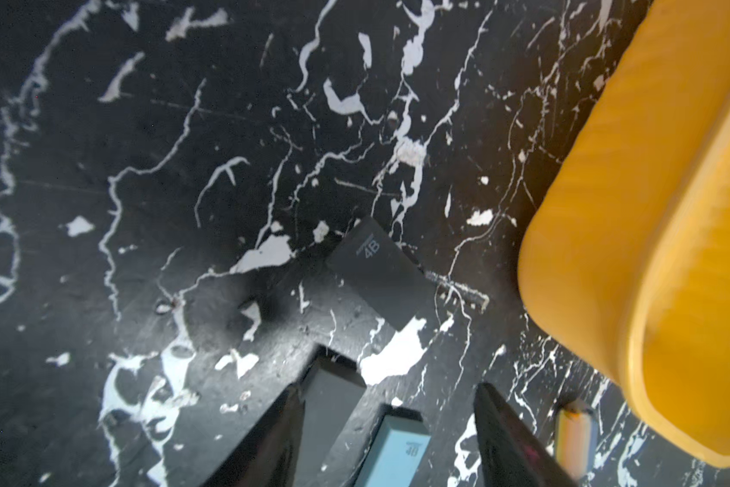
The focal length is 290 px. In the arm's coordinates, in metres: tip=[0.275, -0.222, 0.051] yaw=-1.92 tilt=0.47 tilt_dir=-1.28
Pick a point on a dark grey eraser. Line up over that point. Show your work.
Dark grey eraser: pixel (330, 399)
Going straight down, the gripper lands at: (358, 336)
Error right in the picture ≈ -0.015 m
Error up in the picture ≈ -0.019 m
Picture right, in the arm's axes = (cos(yaw), sin(yaw)) = (cos(-1.92), sin(-1.92)) = (-0.342, -0.940)
Picture up, in the arm's axes = (-sin(yaw), cos(yaw)) = (0.940, -0.342)
Move = error right × picture right + error up × picture up = -0.015 × (-0.342, -0.940) + (-0.019) × (0.940, -0.342) = (-0.013, 0.021) m
Goal = tip + move = (0.275, -0.222) + (-0.013, 0.021) = (0.262, -0.201) m
Distance to move = √((-0.013)² + 0.021²) = 0.025 m
Already lined up (within 0.02 m)? 0.025 ≥ 0.02, so no
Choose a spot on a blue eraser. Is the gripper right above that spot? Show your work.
Blue eraser: pixel (393, 453)
Going straight down, the gripper lands at: (358, 336)
Error right in the picture ≈ 0.014 m
Error up in the picture ≈ -0.055 m
Picture right, in the arm's axes = (cos(yaw), sin(yaw)) = (cos(-1.92), sin(-1.92)) = (-0.342, -0.940)
Picture up, in the arm's axes = (-sin(yaw), cos(yaw)) = (0.940, -0.342)
Move = error right × picture right + error up × picture up = 0.014 × (-0.342, -0.940) + (-0.055) × (0.940, -0.342) = (-0.056, 0.006) m
Goal = tip + move = (0.275, -0.222) + (-0.056, 0.006) = (0.219, -0.216) m
Distance to move = √((-0.056)² + 0.006²) = 0.056 m
Lined up (within 0.02 m)? 0.056 ≥ 0.02, so no
